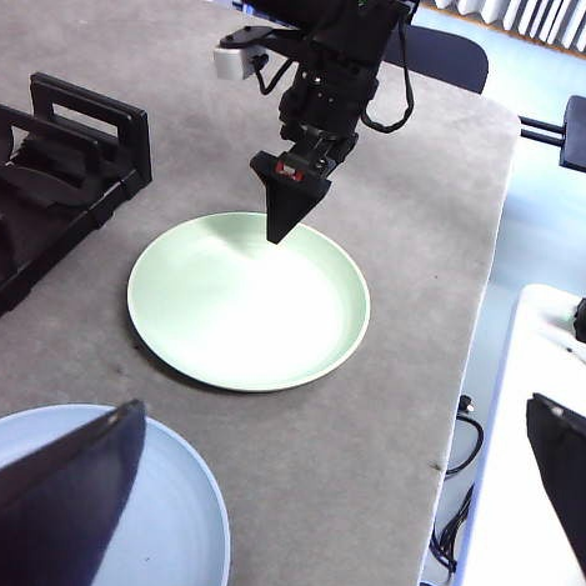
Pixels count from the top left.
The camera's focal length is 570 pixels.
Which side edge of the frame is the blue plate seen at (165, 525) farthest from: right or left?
Right
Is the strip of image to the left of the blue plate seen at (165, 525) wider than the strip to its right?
No
